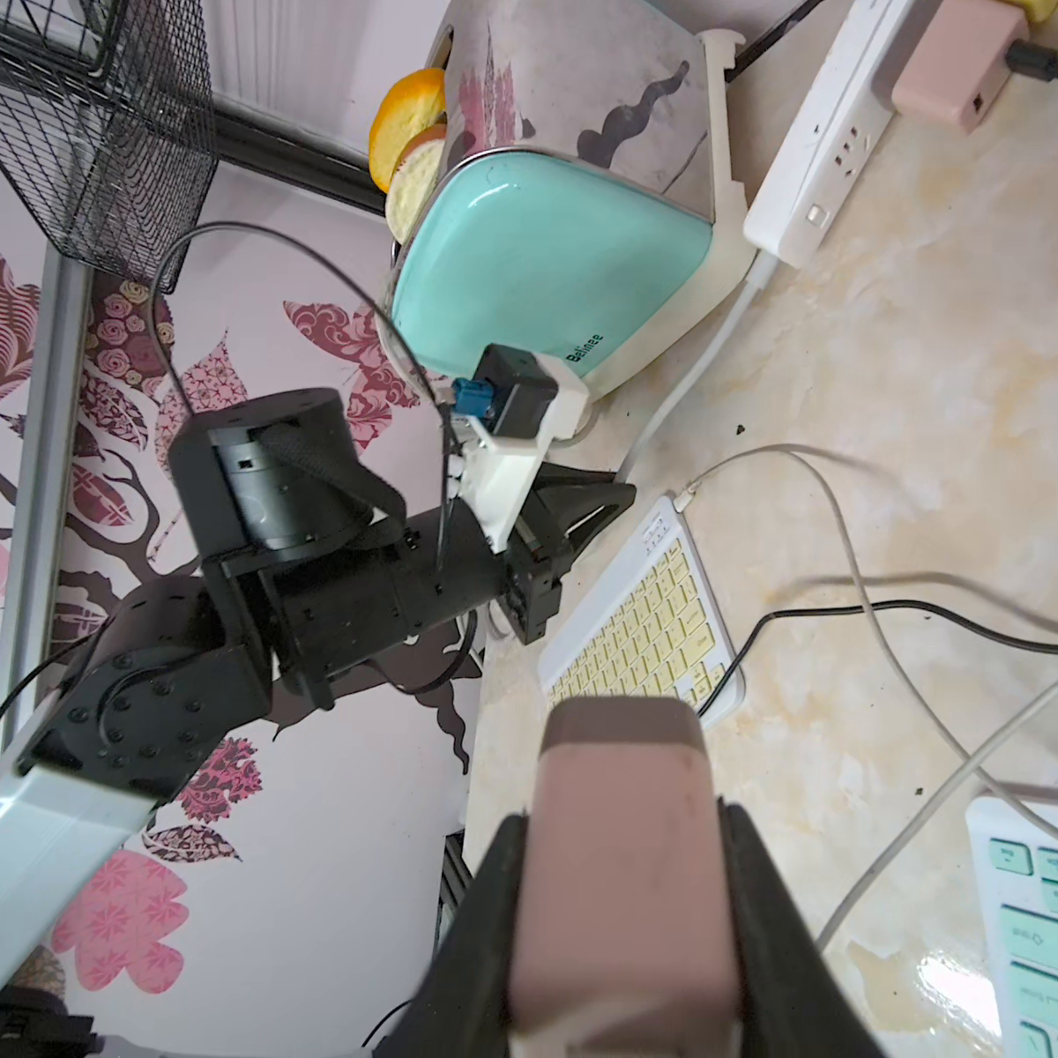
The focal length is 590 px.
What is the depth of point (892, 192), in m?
0.308
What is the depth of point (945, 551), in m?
0.262
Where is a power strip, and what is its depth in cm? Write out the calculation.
Location: (842, 119)
Edges: (803, 102), (877, 139)
Apparent size = √((877 - 803)² + (139 - 102)²) = 83 px
True size ≈ 4.3 cm
Depth = focal length · true size / apparent size = 590 · 4.3 / 83 = 30.6 cm
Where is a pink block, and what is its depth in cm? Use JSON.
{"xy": [954, 75], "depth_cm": 26.3}
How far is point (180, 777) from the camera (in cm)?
27.0
